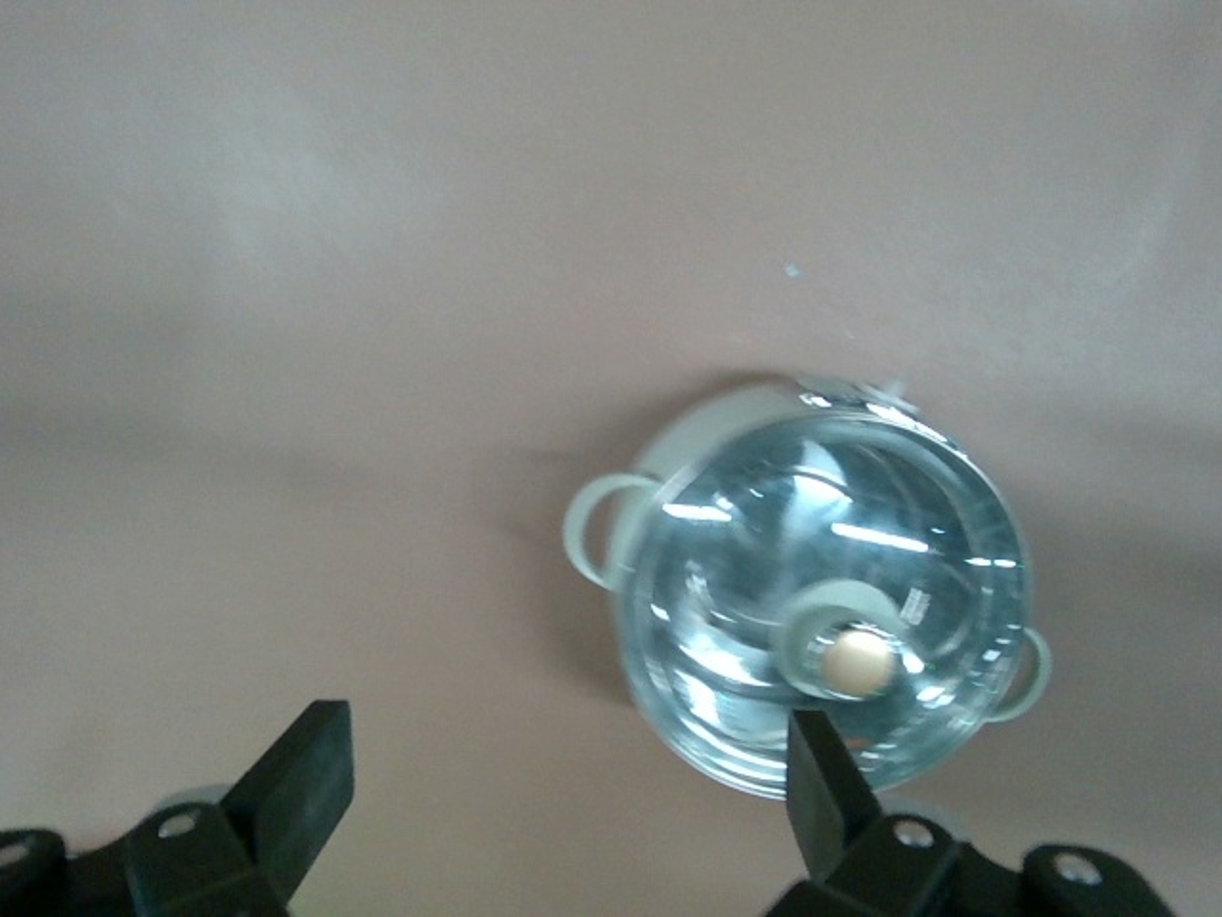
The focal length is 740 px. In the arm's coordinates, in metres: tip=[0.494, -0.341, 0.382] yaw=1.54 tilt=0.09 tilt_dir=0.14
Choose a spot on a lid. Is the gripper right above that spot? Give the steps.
Lid: pixel (760, 577)
Going straight down, the gripper lands at: (591, 495)
Gap right in the picture ≈ 0.116 m
Gap up in the picture ≈ -0.081 m
Picture right, in the arm's axes = (cos(yaw), sin(yaw)) = (cos(1.54), sin(1.54)) = (0.031, 1.000)
Picture up, in the arm's axes = (-sin(yaw), cos(yaw)) = (-1.000, 0.031)
Move = gap right × picture right + gap up × picture up = 0.116 × (0.031, 1.000) + (-0.081) × (-1.000, 0.031) = (0.085, 0.113) m
Goal = tip + move = (0.494, -0.341) + (0.085, 0.113) = (0.579, -0.228) m
Length of the move = √(0.085² + 0.113²) = 0.141 m
Lined up (within 0.02 m)? 0.141 ≥ 0.02, so no
